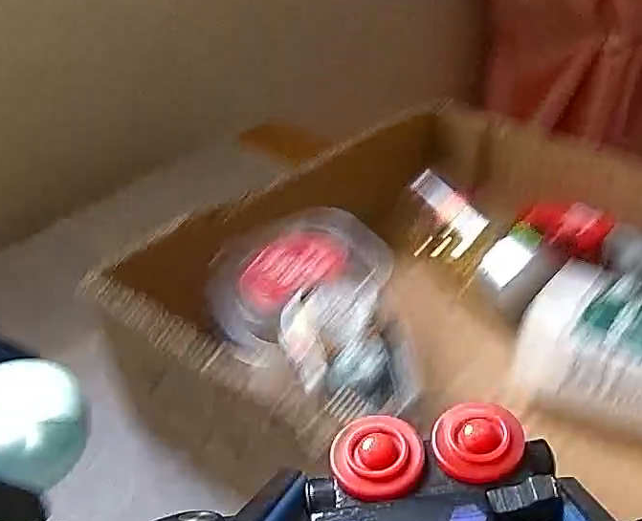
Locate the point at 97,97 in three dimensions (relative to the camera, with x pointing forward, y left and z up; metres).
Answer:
(0.547, 0.182, 0.132)

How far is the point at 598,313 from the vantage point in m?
0.27

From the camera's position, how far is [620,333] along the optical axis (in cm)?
26.1

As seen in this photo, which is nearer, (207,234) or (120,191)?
(207,234)

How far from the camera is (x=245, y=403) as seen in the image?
9.60 inches

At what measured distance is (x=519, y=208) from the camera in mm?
426

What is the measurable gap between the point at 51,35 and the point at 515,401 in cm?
41.7

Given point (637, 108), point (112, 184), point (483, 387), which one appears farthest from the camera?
point (637, 108)

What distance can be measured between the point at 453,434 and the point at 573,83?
75.3cm

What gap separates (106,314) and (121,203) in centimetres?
22.1

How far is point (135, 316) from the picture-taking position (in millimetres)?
271

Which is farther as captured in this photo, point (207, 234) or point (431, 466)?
point (207, 234)

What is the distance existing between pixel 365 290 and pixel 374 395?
0.05 metres

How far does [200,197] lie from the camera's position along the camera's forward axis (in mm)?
497

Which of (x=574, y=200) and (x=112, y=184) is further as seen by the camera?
(x=112, y=184)

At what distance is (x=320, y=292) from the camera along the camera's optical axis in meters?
0.29

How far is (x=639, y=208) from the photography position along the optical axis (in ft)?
1.22

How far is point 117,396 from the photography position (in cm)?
34.3

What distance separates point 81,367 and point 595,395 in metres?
0.25

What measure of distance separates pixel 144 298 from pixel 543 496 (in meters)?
0.23

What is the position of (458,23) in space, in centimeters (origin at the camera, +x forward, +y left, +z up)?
(86.9, -16.8, 30.6)

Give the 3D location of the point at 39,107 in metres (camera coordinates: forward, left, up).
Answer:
(0.510, 0.217, 0.118)

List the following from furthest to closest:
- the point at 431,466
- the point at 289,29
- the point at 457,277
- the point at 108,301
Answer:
the point at 289,29 > the point at 457,277 > the point at 108,301 > the point at 431,466
